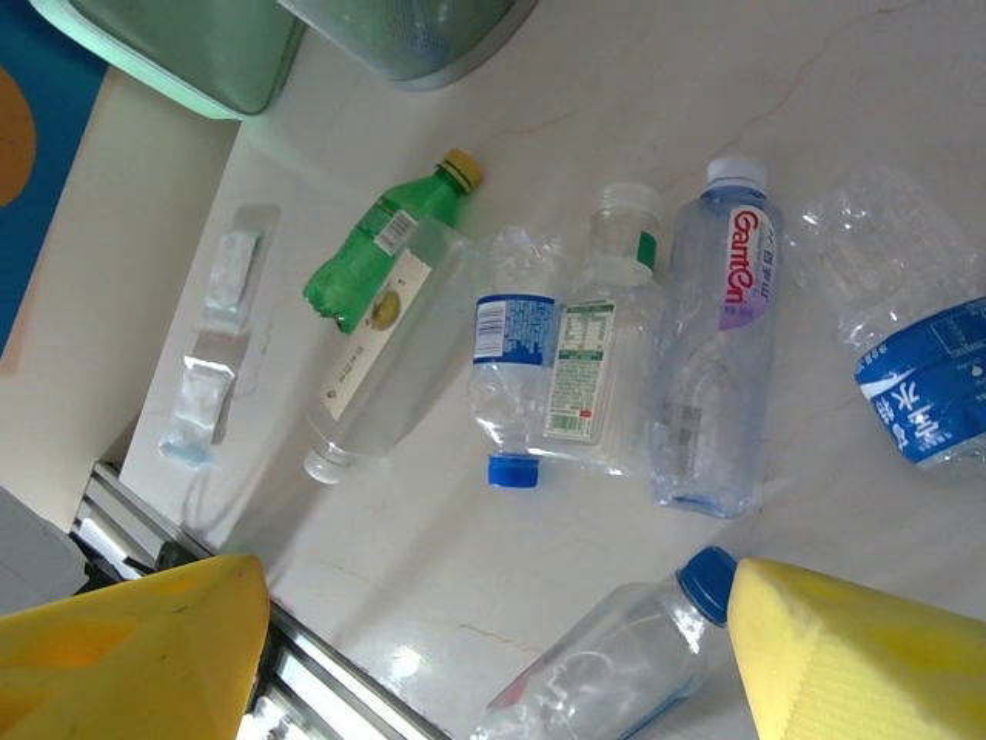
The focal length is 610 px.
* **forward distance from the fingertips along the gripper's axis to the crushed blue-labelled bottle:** 5.5 in.
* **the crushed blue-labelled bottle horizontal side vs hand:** Right.
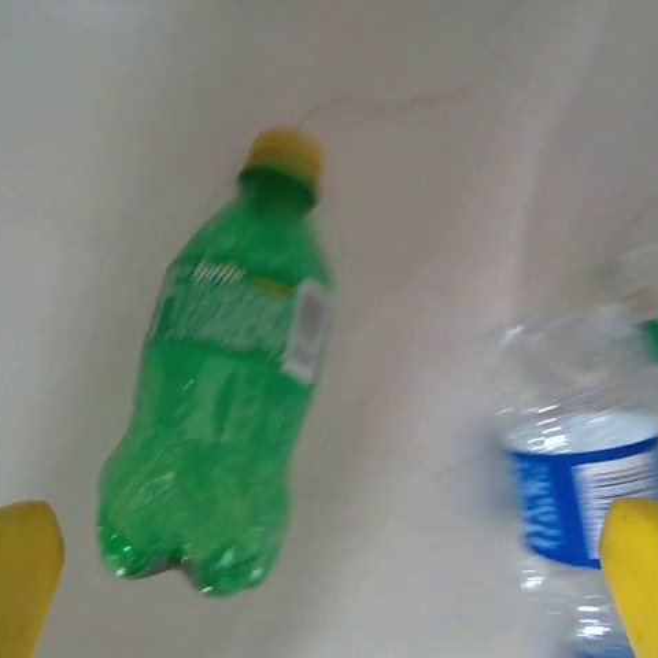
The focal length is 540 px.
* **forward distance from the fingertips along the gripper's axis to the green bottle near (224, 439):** 2.4 in.
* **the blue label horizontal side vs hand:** Right.
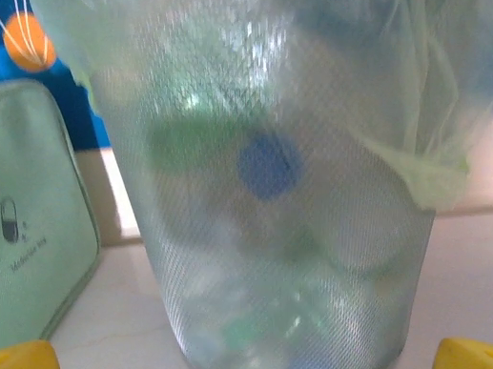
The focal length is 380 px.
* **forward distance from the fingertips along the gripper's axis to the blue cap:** 4.7 in.
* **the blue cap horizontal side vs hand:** Right.
